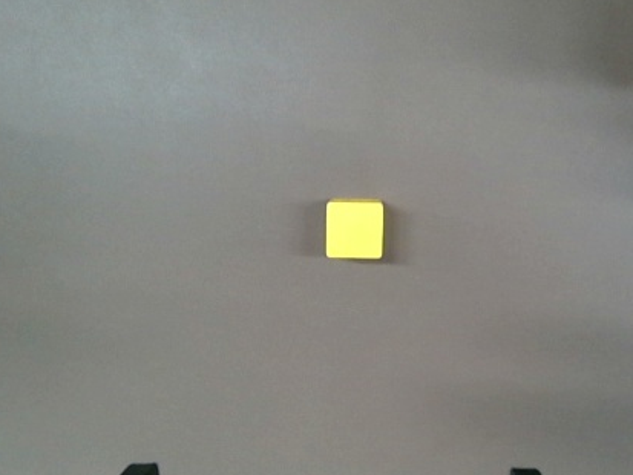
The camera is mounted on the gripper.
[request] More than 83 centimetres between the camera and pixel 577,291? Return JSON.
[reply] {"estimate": false}
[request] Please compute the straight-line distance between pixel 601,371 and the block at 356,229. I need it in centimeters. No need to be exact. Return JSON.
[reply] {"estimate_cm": 29}
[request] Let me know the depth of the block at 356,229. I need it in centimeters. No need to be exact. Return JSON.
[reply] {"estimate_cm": 52}
